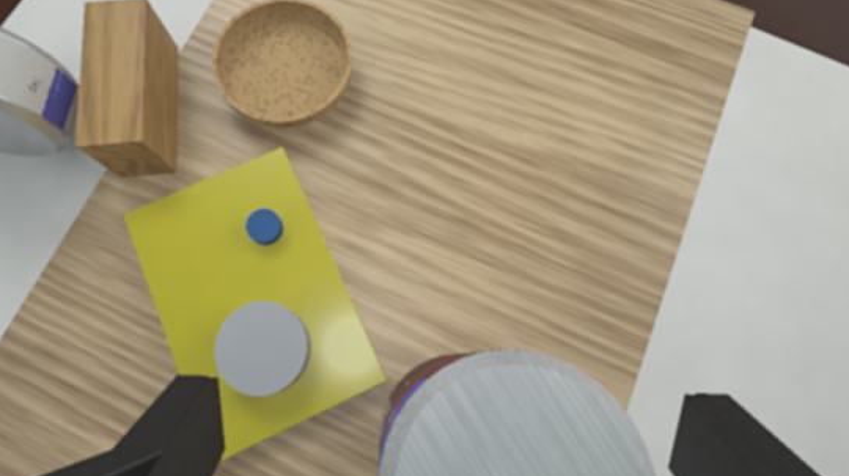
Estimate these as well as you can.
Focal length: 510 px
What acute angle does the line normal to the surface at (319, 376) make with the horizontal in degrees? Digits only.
90
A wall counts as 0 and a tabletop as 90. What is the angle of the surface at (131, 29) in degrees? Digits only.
90
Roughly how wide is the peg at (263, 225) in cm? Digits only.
1.7
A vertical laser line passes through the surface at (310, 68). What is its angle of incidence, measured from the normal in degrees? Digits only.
0
